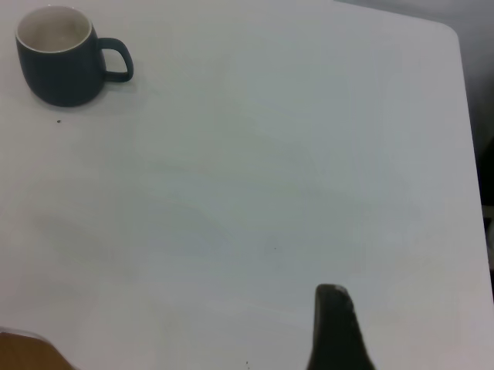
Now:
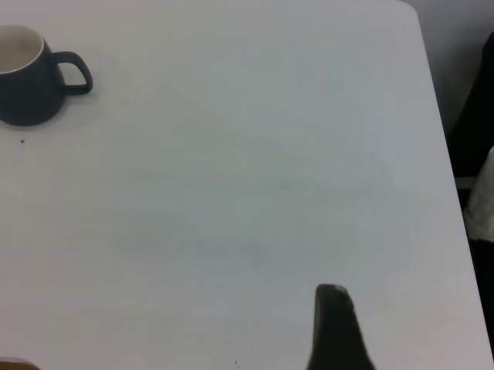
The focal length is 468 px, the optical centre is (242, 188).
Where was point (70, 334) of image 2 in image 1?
[87, 315]
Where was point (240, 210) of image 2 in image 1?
[264, 213]
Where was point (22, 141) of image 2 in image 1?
[59, 121]
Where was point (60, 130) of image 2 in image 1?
[97, 115]
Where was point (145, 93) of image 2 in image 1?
[182, 87]
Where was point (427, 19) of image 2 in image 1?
[467, 44]
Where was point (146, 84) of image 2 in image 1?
[184, 78]
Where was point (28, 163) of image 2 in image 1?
[63, 143]
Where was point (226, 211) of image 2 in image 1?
[250, 212]
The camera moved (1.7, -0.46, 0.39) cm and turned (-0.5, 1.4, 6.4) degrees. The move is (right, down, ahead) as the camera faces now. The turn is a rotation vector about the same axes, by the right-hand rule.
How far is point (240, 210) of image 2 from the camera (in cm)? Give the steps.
Match in image 1: (264, 213)
Lens distortion: small
Corrected for the turn = (264, 213) rotated by (0.5, -1.4, -6.4) degrees = (255, 207)
Disparity in x = 255 - 240 = 15 px
Pixels from centre = 255 - 242 = 13 px
Depth = (focal length * move right - pixels from centre * move ahead) / disparity = (468 * 1.7 - 13 * 0.39) / 15 = (795.6 - 5.07) / 15 = 790.53 / 15 = 52.7 cm
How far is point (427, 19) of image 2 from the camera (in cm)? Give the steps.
Match in image 1: (467, 44)
Lens distortion: small
Corrected for the turn = (467, 44) rotated by (0.5, -1.4, -6.4) degrees = (436, 18)
Disparity in x = 436 - 427 = 9 px, too small to triangulate
Depth ~ 79.2 cm
